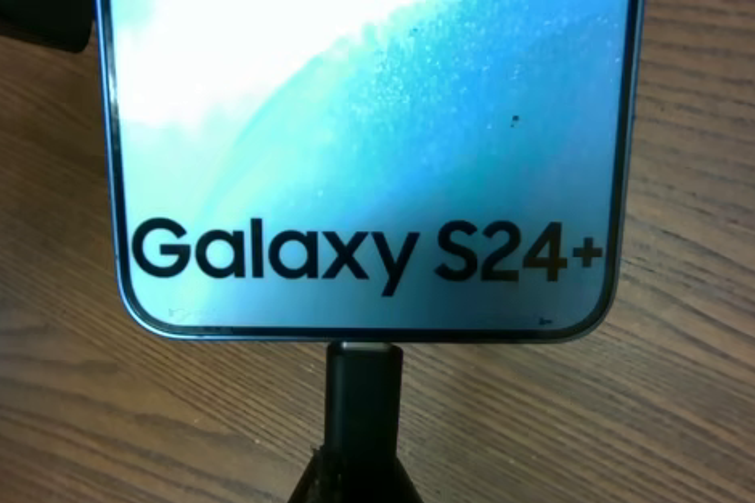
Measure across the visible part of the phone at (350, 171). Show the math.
True size ≈ 7.3 cm
Opposite edges: (110, 171), (625, 171)
Apparent size = 625 − 110 = 515 px
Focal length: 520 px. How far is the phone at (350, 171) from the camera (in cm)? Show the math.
Distance from the camera = focal length × true size / apparent size = 520 × 7.3 / 515 = 7.4 cm
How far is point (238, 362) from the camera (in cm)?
24.1
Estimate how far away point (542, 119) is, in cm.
7.1
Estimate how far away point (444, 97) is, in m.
0.07
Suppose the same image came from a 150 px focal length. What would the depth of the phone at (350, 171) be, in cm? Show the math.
Distance from the camera = focal length × true size / apparent size = 150 × 7.3 / 515 = 2.1 cm
